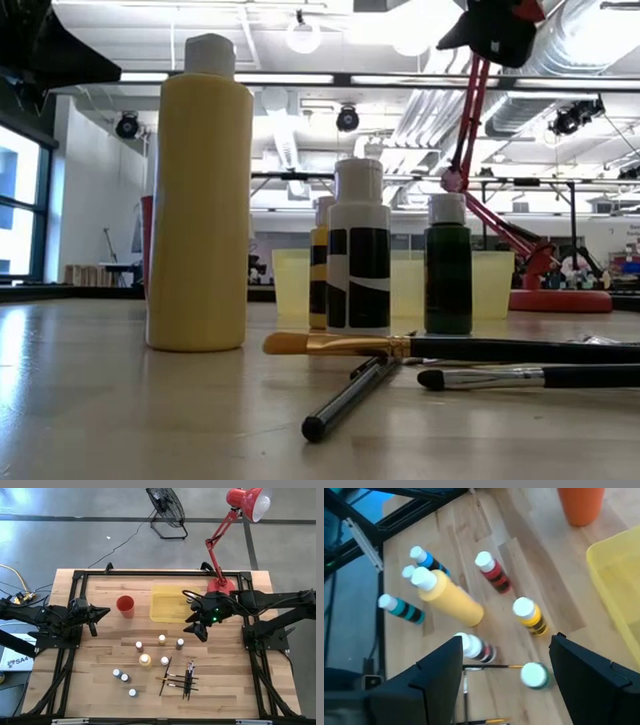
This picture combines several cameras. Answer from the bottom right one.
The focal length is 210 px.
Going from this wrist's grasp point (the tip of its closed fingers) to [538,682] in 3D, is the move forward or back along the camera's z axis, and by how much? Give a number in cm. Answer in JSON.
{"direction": "forward", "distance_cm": 12.7}

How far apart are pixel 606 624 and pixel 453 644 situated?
0.993 ft

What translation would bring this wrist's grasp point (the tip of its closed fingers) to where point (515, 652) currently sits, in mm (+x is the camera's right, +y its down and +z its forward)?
(43, 59, 252)

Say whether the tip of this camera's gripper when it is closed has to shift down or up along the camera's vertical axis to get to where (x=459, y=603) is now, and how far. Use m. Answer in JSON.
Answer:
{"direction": "up", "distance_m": 0.024}

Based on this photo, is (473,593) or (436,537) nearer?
(473,593)

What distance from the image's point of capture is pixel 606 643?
308 mm

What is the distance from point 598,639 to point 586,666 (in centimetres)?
28.2

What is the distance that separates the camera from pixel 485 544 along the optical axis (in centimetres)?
47.8

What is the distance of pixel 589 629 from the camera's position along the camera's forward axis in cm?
32.5

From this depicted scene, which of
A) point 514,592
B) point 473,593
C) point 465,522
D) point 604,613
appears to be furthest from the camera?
point 465,522

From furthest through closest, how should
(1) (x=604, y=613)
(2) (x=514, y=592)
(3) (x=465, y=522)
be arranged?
(3) (x=465, y=522), (2) (x=514, y=592), (1) (x=604, y=613)

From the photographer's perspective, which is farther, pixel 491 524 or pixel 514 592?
pixel 491 524

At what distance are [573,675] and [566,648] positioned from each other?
11 millimetres

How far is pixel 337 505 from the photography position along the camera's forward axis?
0.534 meters

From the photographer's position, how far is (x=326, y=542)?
2631 mm

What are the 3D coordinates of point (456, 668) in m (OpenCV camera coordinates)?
(-0.010, 0.026, 0.089)

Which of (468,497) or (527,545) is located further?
(468,497)

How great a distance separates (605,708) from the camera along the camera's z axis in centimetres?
6.2

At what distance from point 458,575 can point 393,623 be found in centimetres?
19.2

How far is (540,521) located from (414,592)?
328 mm

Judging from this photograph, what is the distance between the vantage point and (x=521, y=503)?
18.87 inches

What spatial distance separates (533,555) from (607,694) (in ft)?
1.253

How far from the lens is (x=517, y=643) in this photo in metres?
0.365

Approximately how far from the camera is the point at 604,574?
0.344 m

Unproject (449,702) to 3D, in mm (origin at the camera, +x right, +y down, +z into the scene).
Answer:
(-12, 36, 80)

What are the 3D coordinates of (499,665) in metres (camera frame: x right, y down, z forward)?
(0.030, 0.100, 0.362)

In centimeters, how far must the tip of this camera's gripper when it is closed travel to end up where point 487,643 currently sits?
25.0
